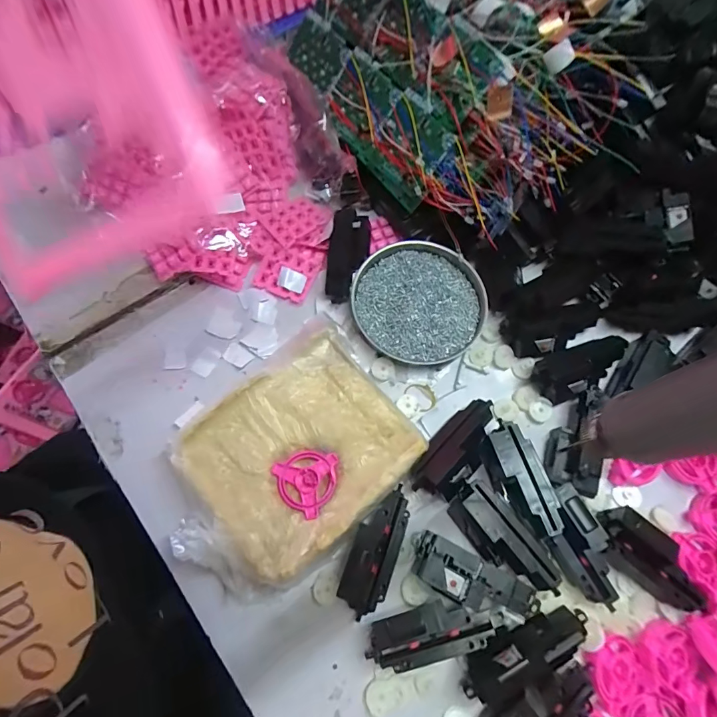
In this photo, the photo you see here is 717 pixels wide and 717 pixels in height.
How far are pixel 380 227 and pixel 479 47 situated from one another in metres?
0.184

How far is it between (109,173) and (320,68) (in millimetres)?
252

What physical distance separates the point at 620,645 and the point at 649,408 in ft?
0.938

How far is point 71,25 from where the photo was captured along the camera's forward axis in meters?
0.221

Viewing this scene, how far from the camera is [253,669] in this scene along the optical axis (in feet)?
1.053

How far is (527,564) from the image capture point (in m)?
0.321

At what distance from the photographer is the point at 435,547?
1.089 feet

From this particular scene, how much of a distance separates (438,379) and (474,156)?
8.90 inches

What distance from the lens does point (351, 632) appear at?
33.5 cm

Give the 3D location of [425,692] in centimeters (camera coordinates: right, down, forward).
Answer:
(5.3, 26.6, 32.4)

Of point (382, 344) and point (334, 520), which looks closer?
point (334, 520)

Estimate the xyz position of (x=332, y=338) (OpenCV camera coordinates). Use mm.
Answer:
(-25, -20, 391)

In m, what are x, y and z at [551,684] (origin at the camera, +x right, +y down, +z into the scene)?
(0.139, 0.235, 0.293)

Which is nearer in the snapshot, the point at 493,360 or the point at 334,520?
the point at 334,520

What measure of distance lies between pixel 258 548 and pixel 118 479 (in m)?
0.153

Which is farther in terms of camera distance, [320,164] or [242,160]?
[242,160]

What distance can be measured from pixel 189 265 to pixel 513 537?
39.5cm

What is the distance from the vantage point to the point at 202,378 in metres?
0.406

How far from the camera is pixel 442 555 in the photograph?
329mm

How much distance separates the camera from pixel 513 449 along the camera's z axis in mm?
366

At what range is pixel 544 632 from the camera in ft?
1.031
